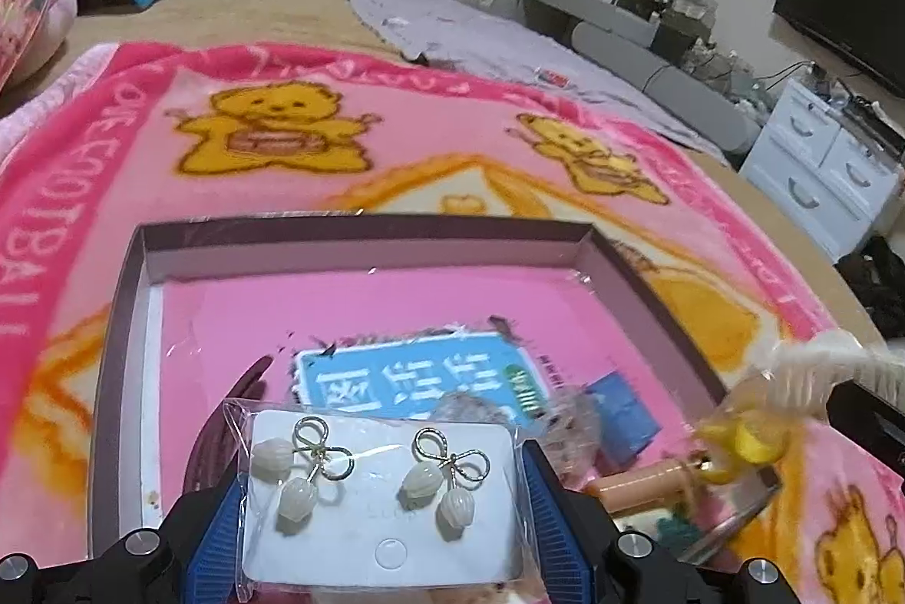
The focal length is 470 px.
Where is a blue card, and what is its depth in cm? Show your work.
Pixel: (424, 376)
Edge pixels: (293, 367), (543, 380)
Size in pixels = √((543 - 293)² + (380 - 367)²) = 250 px
Actual size ≈ 13.0 cm
Depth = focal length × actual size / size in pixels = 470 × 13.0 / 250 = 24.4 cm
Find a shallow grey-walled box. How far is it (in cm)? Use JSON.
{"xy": [117, 346], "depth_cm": 17.6}
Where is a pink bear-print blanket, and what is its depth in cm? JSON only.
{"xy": [2, 276], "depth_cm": 22.1}
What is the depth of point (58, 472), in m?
0.160
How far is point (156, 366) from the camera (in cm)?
20.7
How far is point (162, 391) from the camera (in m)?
0.199
